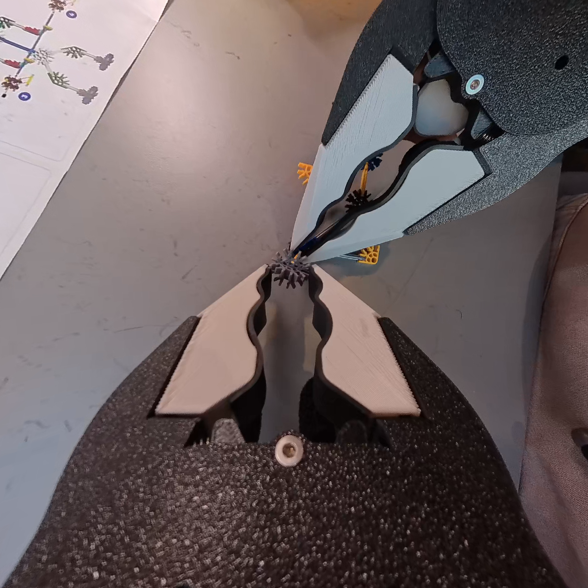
How far off is the surface at x=41, y=371 from whoever took this picture (centimeters)? Round it. Don't use digits.
Fourteen centimetres
What's the depth to the surface at x=134, y=252 (centimeters)? Round it. Don't use digits.
Sixteen centimetres
Tell me the distance from the viewpoint to the surface at x=236, y=13. (in centimeters) Round it. Don't use digits.
Twenty-one centimetres
